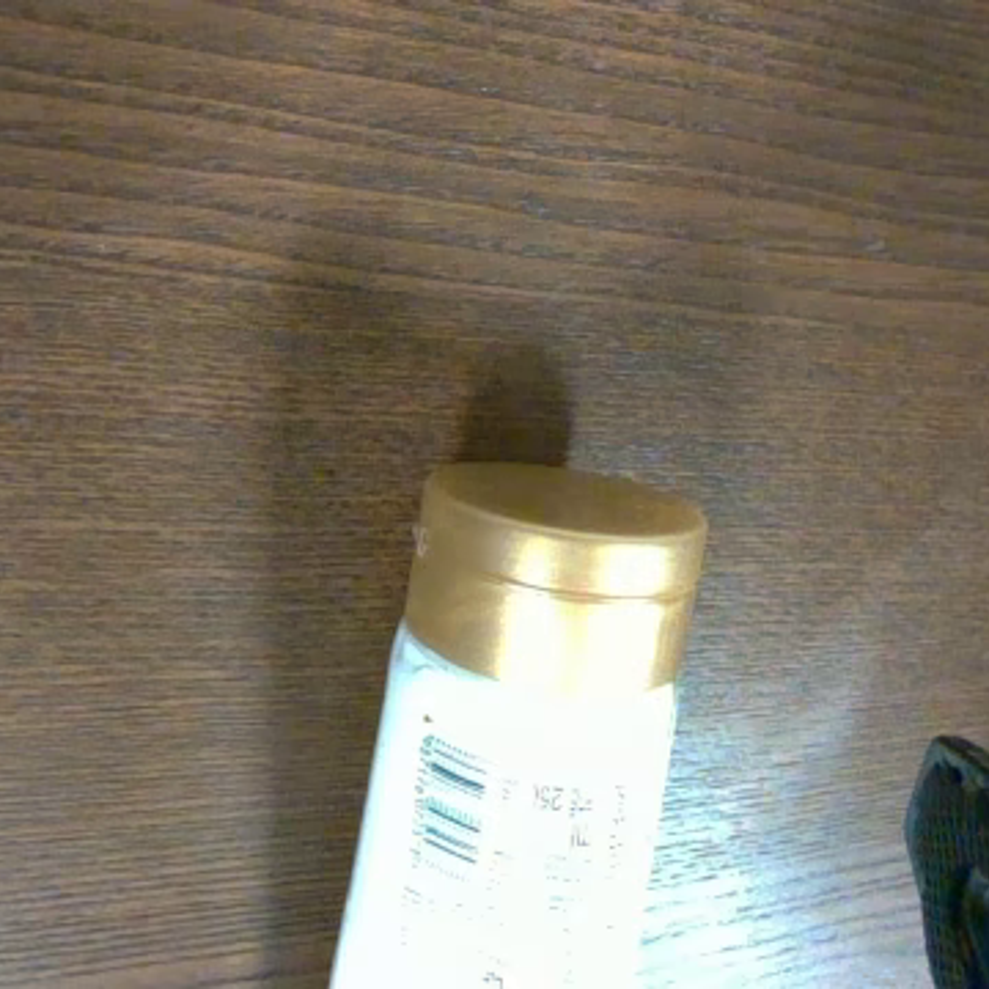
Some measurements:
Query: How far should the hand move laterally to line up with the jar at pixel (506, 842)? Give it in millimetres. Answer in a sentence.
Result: The lateral shift required before the jaws line up with the jar at pixel (506, 842) is 16 mm right.
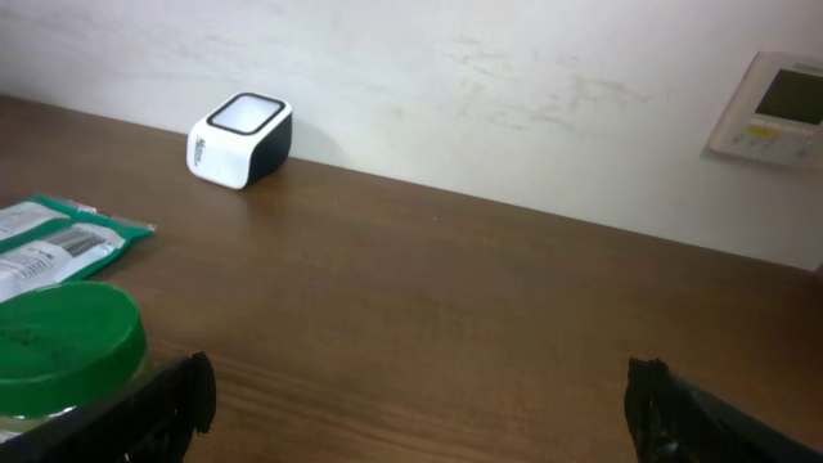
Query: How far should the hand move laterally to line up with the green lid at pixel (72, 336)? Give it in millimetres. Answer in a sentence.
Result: The lateral shift required before the jaws line up with the green lid at pixel (72, 336) is 156 mm left.
